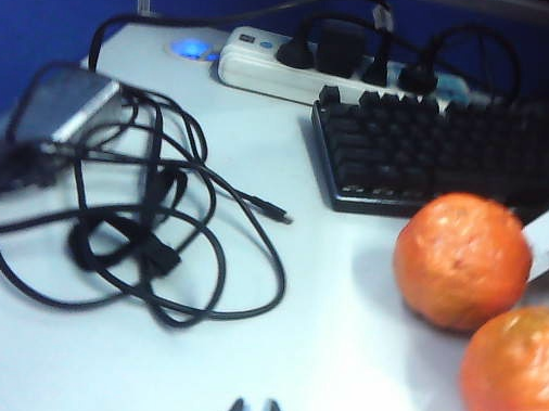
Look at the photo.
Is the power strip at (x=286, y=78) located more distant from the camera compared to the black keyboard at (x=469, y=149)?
Yes
